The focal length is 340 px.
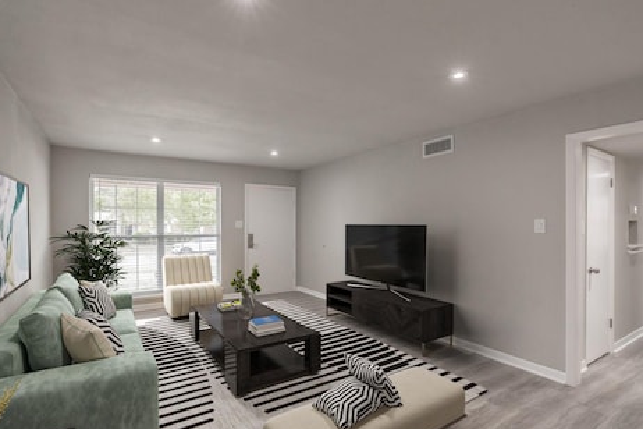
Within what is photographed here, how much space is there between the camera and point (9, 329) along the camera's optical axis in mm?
2031

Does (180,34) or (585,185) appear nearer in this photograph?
(180,34)

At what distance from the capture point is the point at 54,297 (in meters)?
2.38

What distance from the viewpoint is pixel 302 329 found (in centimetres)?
309

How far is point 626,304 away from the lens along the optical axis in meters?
3.92

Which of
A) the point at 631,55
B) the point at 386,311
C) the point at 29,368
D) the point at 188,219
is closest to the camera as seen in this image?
the point at 29,368

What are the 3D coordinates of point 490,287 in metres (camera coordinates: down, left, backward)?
(0.76, -1.73, -3.47)

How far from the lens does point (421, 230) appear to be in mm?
3836

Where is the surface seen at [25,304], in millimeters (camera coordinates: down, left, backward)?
(748, 2450, -2673)

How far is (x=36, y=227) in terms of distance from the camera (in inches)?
138

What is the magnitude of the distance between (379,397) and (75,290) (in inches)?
113

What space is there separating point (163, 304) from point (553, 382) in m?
5.12

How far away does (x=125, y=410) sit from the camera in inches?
69.9

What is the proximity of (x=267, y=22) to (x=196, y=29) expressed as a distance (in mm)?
416

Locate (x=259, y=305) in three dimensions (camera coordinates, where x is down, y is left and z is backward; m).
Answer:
(1.05, 0.71, -3.78)

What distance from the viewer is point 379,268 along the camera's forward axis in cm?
433

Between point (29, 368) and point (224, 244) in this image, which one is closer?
point (29, 368)

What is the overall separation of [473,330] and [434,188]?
5.41 feet

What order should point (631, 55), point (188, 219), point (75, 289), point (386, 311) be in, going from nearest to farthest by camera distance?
point (631, 55), point (75, 289), point (386, 311), point (188, 219)

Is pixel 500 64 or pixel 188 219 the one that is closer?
pixel 500 64

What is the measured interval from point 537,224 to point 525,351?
47.1 inches

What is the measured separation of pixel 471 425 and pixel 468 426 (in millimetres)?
31

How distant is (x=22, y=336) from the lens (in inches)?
70.4
